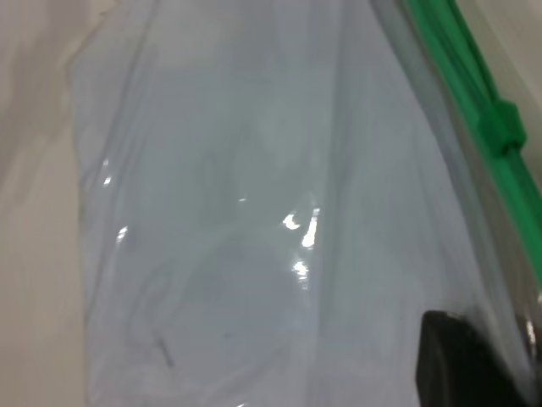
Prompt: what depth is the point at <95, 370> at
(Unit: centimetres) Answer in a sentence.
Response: The estimated depth of the point at <95, 370> from the camera is 27.6 centimetres.

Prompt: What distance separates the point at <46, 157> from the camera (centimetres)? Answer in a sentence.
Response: Along the camera's viewing axis, the point at <46, 157> is 36.5 centimetres out.

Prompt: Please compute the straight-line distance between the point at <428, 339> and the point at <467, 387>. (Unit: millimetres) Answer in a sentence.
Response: The real-world distance between the point at <428, 339> and the point at <467, 387> is approximately 22 millimetres.

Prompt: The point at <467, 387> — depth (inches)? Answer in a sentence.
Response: The depth of the point at <467, 387> is 3.6 inches.

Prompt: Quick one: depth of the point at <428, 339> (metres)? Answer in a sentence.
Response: The point at <428, 339> is at a depth of 0.115 metres.

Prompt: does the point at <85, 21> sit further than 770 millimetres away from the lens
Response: no

